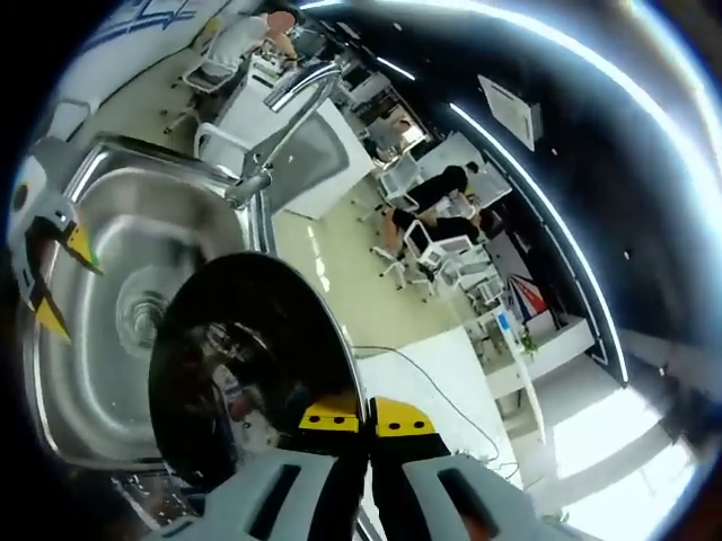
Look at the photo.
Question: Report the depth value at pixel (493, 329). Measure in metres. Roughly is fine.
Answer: 3.71 metres or so.

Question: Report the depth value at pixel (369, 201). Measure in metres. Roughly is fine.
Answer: 3.61 metres or so.

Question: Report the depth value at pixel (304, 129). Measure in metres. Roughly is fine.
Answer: 0.80 metres or so.

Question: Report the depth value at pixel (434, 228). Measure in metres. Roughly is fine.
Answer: 2.29 metres or so.

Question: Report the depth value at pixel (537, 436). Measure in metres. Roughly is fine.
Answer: 2.22 metres or so.

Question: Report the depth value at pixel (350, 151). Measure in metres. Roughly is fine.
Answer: 1.55 metres or so.

